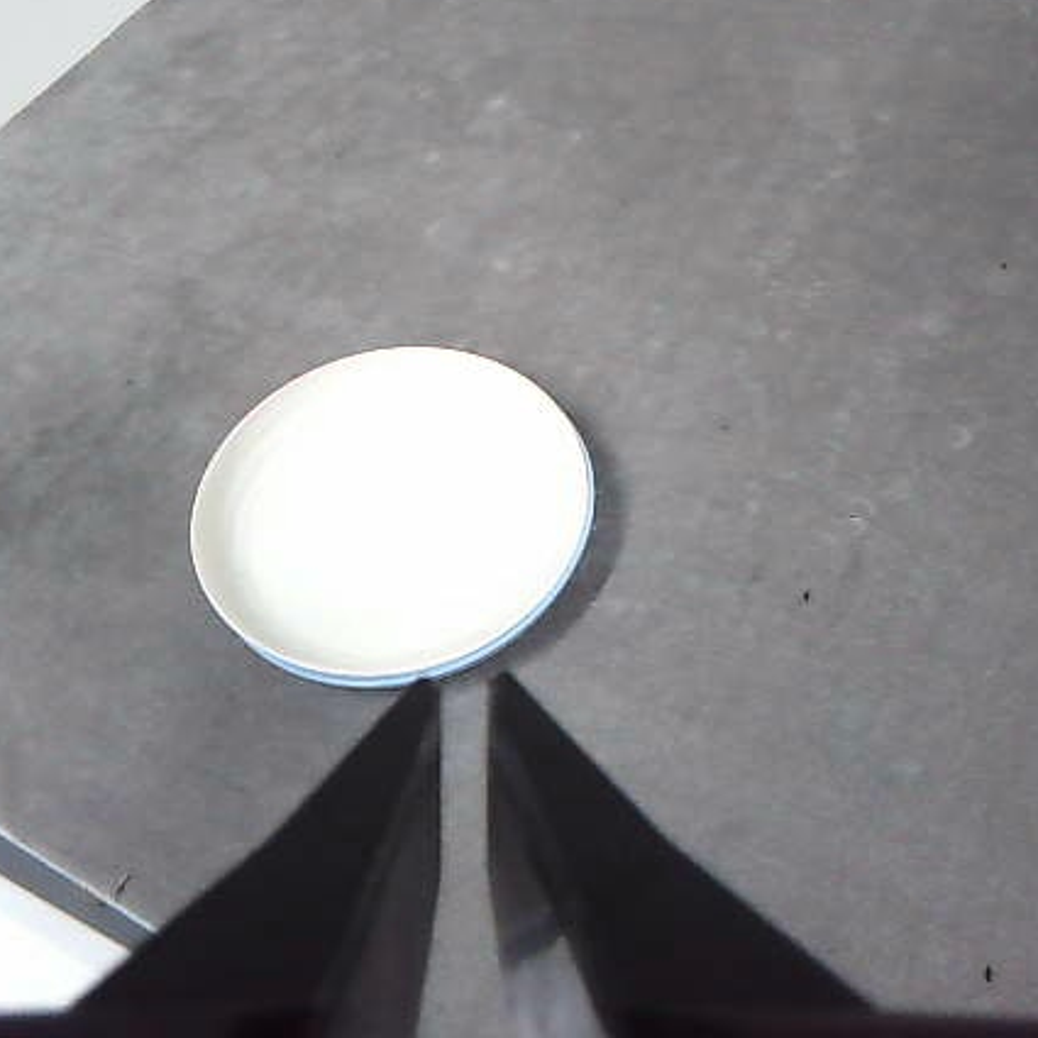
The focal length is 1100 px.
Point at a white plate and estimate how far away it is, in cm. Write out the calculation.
Location: (394, 514)
Opposite edges: (256, 652), (525, 382)
Size in pixels = √((525 − 256)² + (652 − 382)²) = 381 px
True size ≈ 19.9 cm
Distance from the camera = focal length × true size ÷ size in pixels = 1100 × 19.9 ÷ 381 = 57.5 cm
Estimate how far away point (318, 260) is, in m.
0.736
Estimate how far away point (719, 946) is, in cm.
7.2
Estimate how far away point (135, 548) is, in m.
0.610
